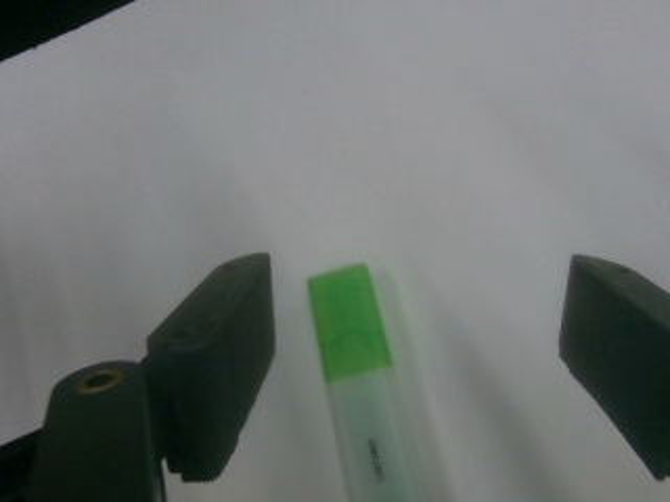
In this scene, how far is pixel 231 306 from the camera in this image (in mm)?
78

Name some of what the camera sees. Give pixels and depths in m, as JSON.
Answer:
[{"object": "highlighter", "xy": [359, 367], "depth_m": 0.155}]

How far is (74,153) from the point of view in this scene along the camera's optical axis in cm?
25.3

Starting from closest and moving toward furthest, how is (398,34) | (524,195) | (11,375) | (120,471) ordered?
(120,471) < (524,195) < (11,375) < (398,34)

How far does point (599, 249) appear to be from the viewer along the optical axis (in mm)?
168

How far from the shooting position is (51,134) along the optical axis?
0.863 feet

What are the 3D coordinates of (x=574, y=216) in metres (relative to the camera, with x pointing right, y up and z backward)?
(0.097, 0.014, -0.175)

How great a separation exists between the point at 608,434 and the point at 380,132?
0.503ft

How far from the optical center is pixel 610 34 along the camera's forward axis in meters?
0.206

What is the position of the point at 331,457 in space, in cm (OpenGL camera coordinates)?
(-0.1, -7.3, -16.2)

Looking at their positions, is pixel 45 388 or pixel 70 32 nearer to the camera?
pixel 45 388

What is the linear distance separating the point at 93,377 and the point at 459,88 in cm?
19.8

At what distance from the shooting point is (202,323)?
7.3cm

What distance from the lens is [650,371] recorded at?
68 mm

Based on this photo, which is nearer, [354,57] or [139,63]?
[354,57]

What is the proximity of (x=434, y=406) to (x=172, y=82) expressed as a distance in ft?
0.716

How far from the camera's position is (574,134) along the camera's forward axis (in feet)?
0.623

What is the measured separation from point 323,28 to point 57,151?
6.21 inches
